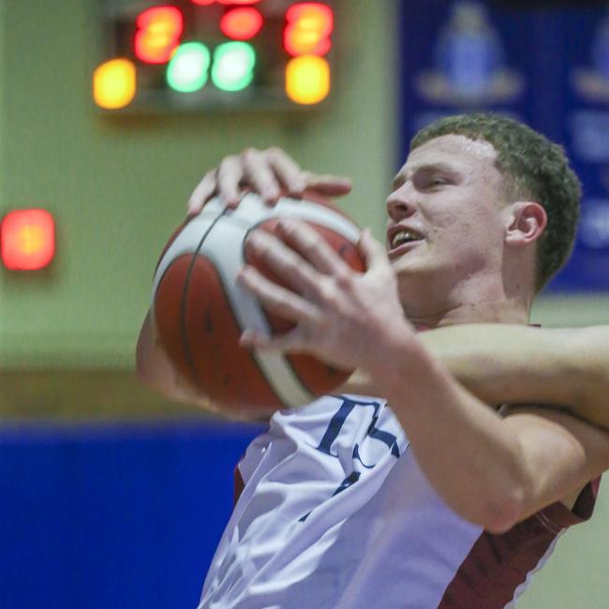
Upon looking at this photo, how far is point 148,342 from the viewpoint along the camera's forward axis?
4703mm

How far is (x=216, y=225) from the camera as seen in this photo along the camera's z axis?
358 cm

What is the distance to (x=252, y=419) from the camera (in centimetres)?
470

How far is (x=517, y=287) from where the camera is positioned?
4.84 m

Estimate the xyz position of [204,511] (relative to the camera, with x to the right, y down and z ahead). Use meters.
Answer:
(-0.28, 0.58, 7.03)

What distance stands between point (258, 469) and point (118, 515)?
2567 millimetres

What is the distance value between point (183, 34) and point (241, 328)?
748 cm

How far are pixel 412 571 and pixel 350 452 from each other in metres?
0.34

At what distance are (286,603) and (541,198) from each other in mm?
1166

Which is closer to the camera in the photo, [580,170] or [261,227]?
[261,227]

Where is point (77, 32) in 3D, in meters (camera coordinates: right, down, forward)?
(-1.09, -1.30, 12.10)

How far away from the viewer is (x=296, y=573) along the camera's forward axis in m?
4.18

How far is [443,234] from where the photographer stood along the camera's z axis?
15.0 ft

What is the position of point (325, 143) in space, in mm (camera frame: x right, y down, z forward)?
(97, -736, 11570)

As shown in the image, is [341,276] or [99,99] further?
[99,99]

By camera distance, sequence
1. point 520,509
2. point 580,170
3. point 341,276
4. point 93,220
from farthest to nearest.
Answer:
point 93,220, point 580,170, point 520,509, point 341,276

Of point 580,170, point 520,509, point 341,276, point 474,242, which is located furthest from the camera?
point 580,170

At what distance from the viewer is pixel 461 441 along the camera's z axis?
339 centimetres

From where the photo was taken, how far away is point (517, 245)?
4.79m

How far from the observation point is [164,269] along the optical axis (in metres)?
3.70

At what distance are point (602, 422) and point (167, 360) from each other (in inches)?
28.3

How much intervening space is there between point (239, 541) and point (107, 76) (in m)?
7.08

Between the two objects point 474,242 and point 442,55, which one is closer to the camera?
point 474,242
